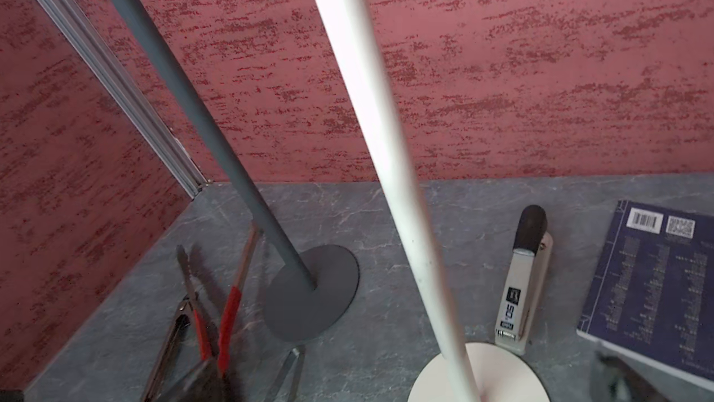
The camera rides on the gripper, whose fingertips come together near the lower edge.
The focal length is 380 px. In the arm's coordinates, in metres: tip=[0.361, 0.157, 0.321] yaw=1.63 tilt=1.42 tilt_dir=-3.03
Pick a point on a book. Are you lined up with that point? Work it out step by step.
Book: at (667, 305)
Spot straight below the gripper: below the picture
Gap right in the picture ~ 0.179 m
Gap up in the picture ~ 0.188 m
Picture right, in the arm's axes = (cos(yaw), sin(yaw)) = (cos(1.63), sin(1.63)) = (-0.059, 0.998)
Picture up, in the arm's axes = (-sin(yaw), cos(yaw)) = (-0.998, -0.059)
Move = gap right * picture right + gap up * picture up = 0.179 * (-0.059, 0.998) + 0.188 * (-0.998, -0.059) = (-0.198, 0.168) m
New position = tip + move = (0.361, 0.157) + (-0.198, 0.168) = (0.163, 0.325) m
Distance to move = sqrt((-0.198)**2 + 0.168**2) = 0.260 m
Lined up (within 0.02 m)? 0.260 >= 0.02, so no
